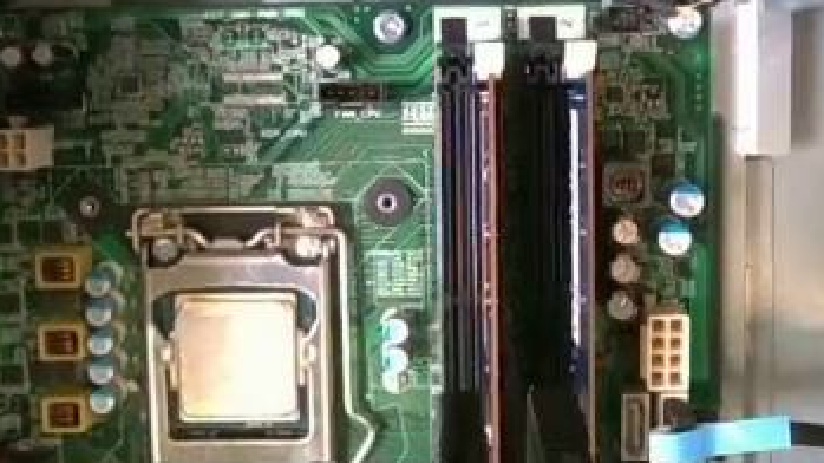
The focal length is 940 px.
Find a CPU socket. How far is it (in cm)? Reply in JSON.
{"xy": [246, 282], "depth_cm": 23.1}
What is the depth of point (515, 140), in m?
0.22
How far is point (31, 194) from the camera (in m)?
0.23
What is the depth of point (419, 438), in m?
0.24
